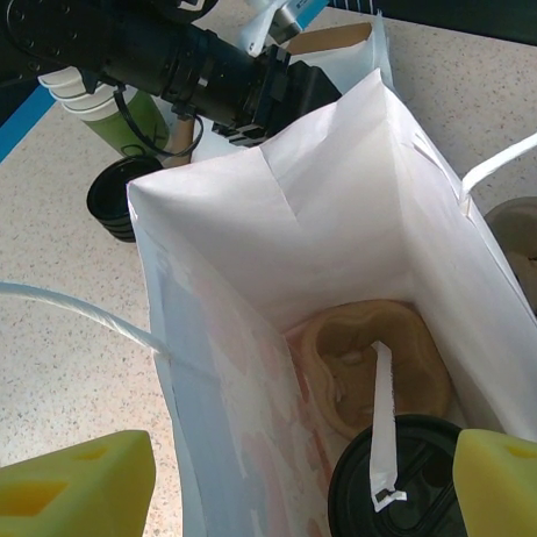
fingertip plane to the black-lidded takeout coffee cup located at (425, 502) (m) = 0.075
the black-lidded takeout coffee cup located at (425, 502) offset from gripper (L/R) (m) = right 0.058
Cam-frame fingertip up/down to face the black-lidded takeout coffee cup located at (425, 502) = down
